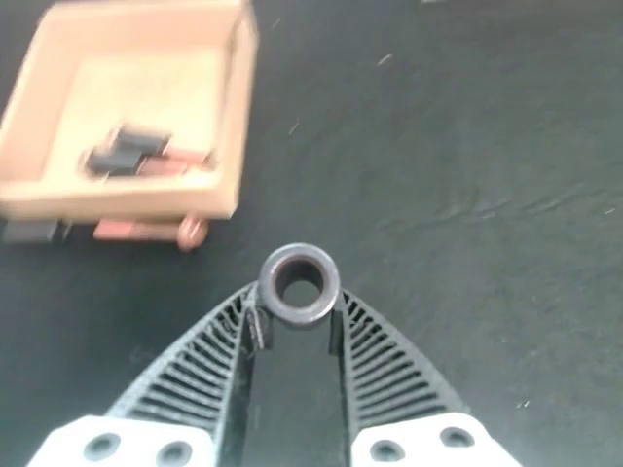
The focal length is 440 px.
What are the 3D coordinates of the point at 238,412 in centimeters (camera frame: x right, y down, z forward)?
(-1.8, 3.8, 9.5)

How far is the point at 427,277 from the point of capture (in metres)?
0.264

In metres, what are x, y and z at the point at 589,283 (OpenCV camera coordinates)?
(0.153, 0.029, 0.253)

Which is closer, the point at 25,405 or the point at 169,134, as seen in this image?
the point at 25,405

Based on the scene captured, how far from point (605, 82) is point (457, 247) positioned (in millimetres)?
168

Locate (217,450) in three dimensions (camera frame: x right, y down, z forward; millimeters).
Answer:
(-18, 38, 76)

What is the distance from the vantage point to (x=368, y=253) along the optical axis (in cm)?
27.4

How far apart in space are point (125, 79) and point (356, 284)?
0.249 meters

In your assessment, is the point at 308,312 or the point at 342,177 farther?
the point at 342,177

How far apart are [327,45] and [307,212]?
0.147m

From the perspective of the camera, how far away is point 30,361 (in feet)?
0.881

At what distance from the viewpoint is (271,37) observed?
1.168 ft

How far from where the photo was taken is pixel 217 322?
0.112 meters

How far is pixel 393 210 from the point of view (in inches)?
11.17

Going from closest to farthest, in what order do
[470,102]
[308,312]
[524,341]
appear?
[308,312] → [524,341] → [470,102]

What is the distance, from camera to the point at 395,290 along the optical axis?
263 mm

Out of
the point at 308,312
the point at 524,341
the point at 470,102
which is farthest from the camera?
the point at 470,102

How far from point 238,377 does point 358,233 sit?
18.9cm

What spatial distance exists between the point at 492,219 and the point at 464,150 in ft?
0.174

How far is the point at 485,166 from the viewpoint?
29.0cm

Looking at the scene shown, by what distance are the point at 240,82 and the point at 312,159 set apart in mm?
78

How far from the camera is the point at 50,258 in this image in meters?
0.295
